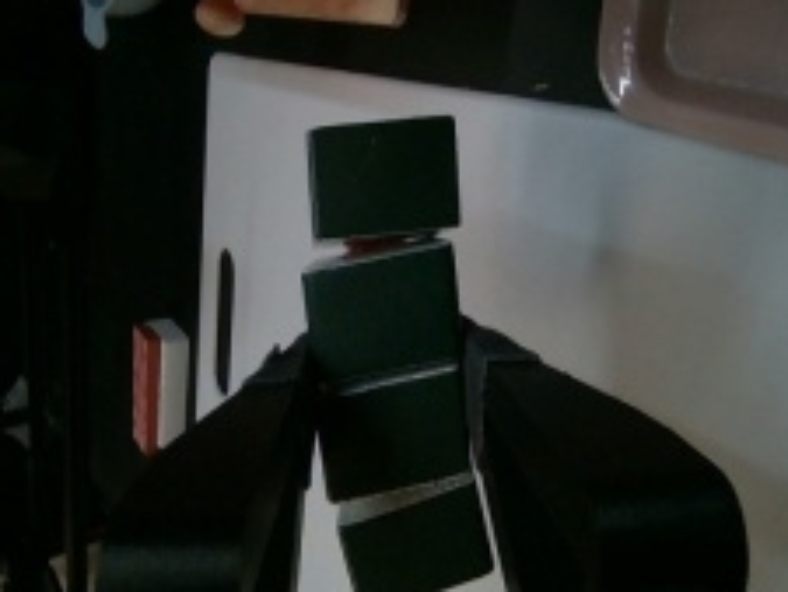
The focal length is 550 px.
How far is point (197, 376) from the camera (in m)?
0.41
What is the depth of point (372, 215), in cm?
13.0
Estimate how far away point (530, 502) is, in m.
0.11
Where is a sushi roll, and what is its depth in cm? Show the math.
Position in the image: (383, 187)
Edge pixels: (309, 184), (456, 172)
Size in pixels = √((456 - 309)² + (184 - 172)²) = 147 px
True size ≈ 3.5 cm
Depth = focal length · true size / size in pixels = 550 · 3.5 / 147 = 13.1 cm
